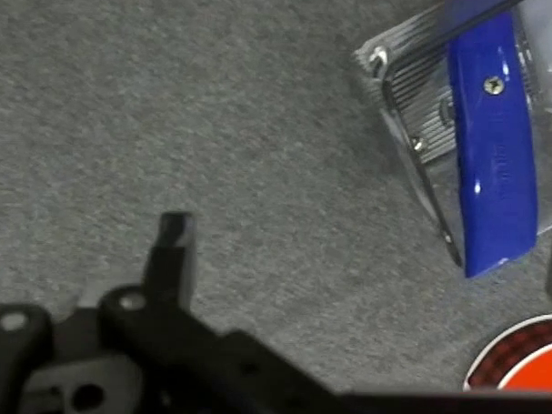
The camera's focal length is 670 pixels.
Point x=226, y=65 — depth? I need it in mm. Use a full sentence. The distance between the lens and point x=226, y=65 is 308 millimetres.
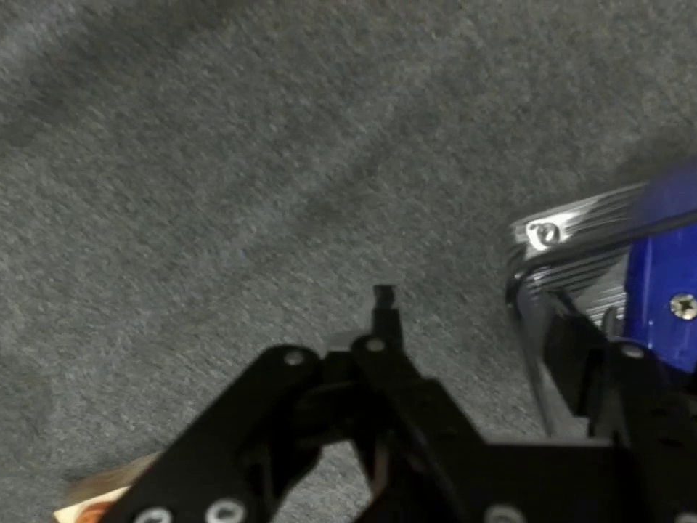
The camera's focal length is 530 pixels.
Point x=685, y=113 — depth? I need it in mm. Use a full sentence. The distance between the lens and point x=685, y=113 is 195 millimetres.
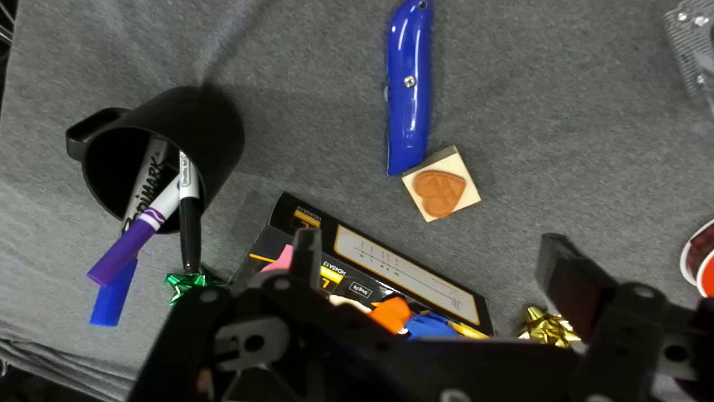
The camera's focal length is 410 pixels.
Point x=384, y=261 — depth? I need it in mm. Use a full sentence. The distance between the lens and point x=384, y=261 is 395 millimetres.
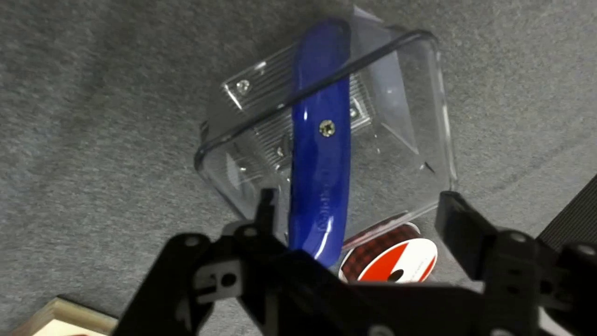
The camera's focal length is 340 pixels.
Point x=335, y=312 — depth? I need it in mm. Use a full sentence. The distance between the lens and point x=335, y=312 is 74 millimetres.
